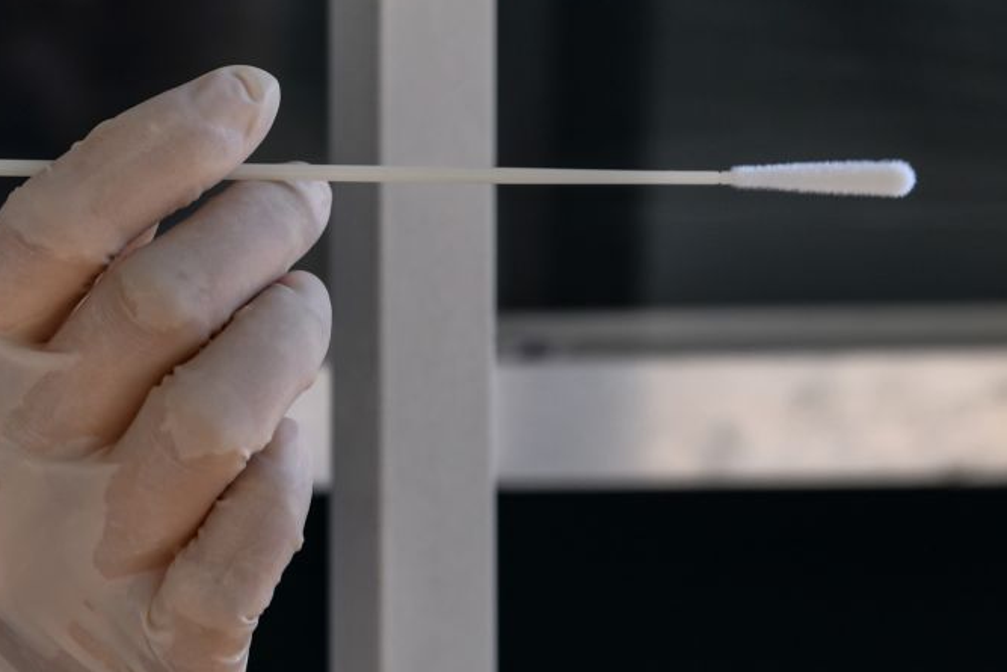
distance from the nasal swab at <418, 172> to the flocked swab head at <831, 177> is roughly 6.3 cm
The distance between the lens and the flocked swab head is 32.1 cm.
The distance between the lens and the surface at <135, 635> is 33.8 cm.
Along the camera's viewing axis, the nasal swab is 31.5 cm out.
